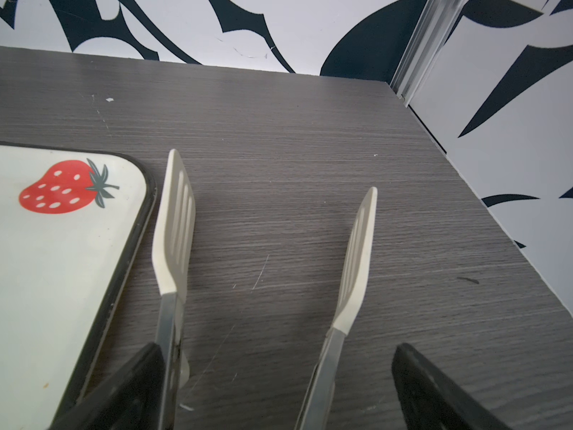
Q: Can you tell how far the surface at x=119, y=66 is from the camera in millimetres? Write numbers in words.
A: three hundred seventeen millimetres
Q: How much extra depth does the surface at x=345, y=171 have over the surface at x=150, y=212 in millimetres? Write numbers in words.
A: sixty-nine millimetres
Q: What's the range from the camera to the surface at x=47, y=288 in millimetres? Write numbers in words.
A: one hundred forty-one millimetres
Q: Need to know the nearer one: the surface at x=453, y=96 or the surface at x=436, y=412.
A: the surface at x=436, y=412
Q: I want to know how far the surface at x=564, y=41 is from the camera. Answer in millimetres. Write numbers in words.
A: two hundred thirty-nine millimetres
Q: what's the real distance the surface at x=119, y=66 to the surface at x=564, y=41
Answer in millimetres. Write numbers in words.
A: four hundred ninety-eight millimetres
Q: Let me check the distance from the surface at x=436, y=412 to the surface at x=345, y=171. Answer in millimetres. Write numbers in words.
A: two hundred thirteen millimetres
